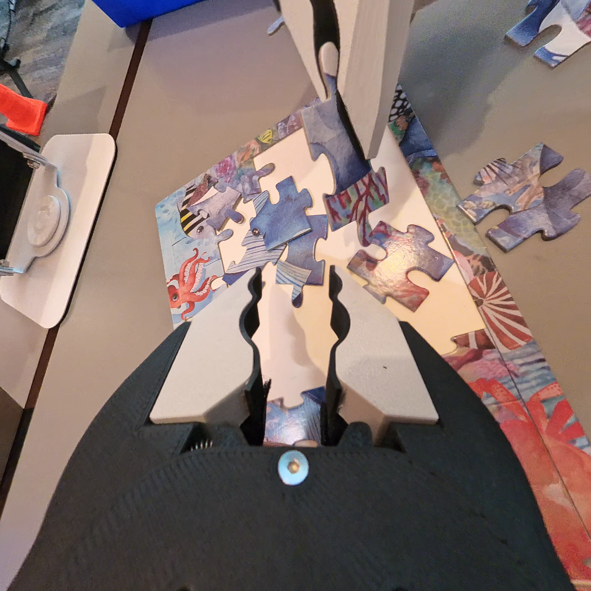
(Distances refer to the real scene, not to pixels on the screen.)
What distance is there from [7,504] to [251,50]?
50.5 cm

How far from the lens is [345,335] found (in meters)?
0.092

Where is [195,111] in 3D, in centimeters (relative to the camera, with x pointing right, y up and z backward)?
(-9.2, 17.0, -22.9)

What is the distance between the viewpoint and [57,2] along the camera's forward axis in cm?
233.5

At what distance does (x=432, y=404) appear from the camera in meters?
0.065

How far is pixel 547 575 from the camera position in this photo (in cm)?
4.0

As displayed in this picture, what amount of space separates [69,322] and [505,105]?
39.7cm

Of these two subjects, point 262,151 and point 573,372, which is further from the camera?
point 262,151

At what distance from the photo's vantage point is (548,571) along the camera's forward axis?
1.59 inches

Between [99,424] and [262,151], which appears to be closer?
[99,424]

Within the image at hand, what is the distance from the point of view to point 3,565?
0.249 meters

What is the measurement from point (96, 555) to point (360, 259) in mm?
147

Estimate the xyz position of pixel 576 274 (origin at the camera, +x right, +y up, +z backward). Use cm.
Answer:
(12.8, 1.0, -11.3)

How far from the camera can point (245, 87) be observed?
0.209 m

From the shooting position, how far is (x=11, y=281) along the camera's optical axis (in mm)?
318

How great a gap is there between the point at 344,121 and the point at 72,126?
15.93 inches

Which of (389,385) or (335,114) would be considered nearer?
(389,385)
